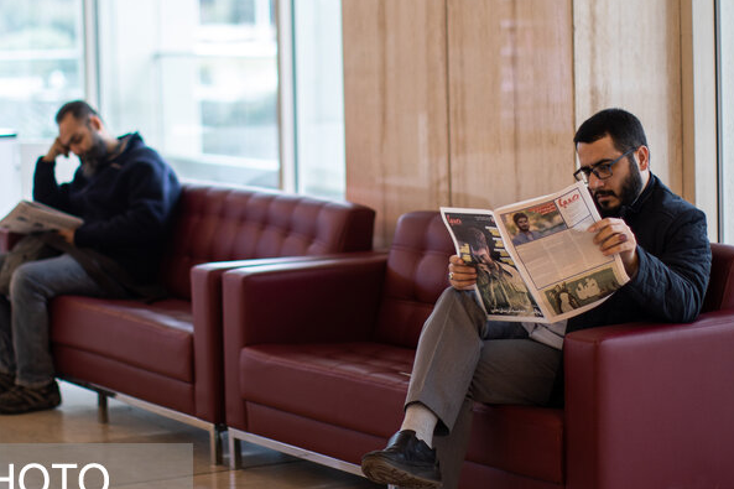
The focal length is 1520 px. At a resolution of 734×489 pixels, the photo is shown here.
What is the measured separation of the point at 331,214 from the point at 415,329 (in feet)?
2.41

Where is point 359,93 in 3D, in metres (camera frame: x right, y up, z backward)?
(-0.03, 0.62, -6.25)

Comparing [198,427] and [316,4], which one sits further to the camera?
[316,4]

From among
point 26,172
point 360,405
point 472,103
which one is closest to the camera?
point 360,405

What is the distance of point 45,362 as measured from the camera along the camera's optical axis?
6.34 metres

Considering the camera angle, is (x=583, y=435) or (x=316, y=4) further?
(x=316, y=4)

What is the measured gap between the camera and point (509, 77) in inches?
216

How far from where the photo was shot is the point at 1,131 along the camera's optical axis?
873cm

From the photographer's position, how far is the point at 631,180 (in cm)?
421

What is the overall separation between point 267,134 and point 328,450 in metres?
3.42

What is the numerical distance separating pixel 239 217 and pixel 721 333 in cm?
271

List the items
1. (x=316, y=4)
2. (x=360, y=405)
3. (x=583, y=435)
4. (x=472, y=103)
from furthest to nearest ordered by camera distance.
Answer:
(x=316, y=4) → (x=472, y=103) → (x=360, y=405) → (x=583, y=435)

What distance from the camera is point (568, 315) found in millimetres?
3959

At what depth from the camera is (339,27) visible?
725 centimetres

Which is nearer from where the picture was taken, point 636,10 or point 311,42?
point 636,10

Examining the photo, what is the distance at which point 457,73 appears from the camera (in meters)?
5.73

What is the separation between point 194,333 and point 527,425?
5.68ft

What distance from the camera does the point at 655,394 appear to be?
3.99 metres

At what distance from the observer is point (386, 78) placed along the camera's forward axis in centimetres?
608

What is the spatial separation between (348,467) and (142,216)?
2.00 m

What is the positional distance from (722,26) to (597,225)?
69.6 inches

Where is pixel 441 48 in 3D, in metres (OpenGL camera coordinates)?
(0.28, 0.75, -5.80)

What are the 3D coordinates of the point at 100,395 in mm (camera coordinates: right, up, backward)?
(-1082, -614, -6183)
